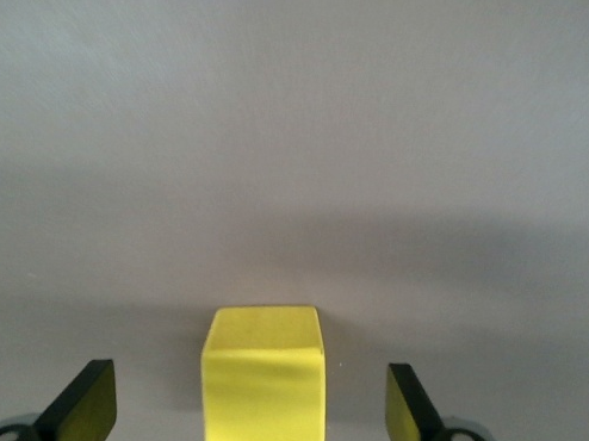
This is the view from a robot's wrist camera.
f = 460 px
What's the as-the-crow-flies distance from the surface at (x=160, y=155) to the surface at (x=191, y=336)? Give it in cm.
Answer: ~9.0 cm
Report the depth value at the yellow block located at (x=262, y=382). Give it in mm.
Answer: ~184 mm
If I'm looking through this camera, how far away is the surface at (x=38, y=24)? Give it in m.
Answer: ~0.202 m
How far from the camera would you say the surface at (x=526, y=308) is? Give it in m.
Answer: ~0.229 m
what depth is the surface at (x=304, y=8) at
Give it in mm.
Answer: ~202 mm
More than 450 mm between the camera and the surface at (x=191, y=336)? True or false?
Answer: false
